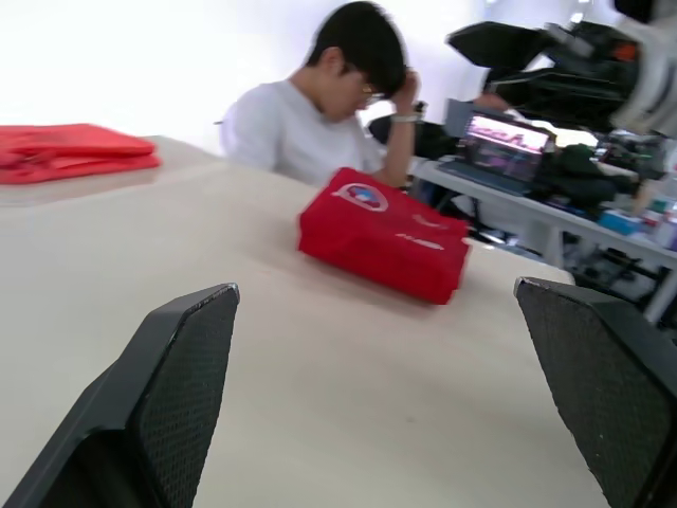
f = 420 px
What's the distance from my viewpoint to the pouch near <383, 232>? A rough figure will do.
about 42 cm
Which one is more in the foreground, the person near <316, 118> or the spot at <582, 295>?
the spot at <582, 295>
Of the spot at <30, 161> and the spot at <215, 288>, which has the smaller depth?
the spot at <215, 288>
Please tell me the depth of the spot at <311, 116> as seen from the camera. A rough figure will do.
about 100 cm
What is the true 3D distance from the person near <316, 118> to the pouch near <383, 232>? A rough figure will do.
about 68 cm
Quick one: depth of the spot at <171, 485>? A rough figure will do.
about 6 cm
Who's closer to the camera, the spot at <328, 141> or the spot at <359, 218>?
the spot at <359, 218>
